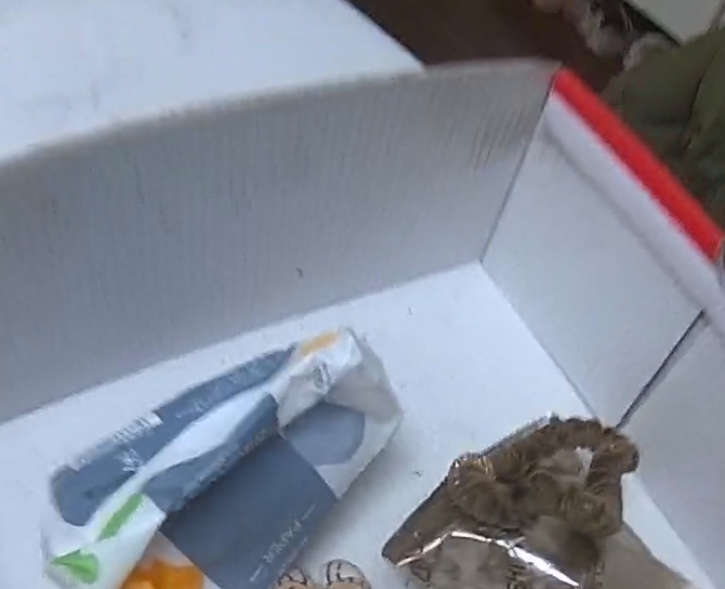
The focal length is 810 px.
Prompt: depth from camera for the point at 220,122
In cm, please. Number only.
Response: 23.8

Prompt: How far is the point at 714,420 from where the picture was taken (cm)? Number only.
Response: 26.2

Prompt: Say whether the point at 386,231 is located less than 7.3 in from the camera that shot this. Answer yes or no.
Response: no

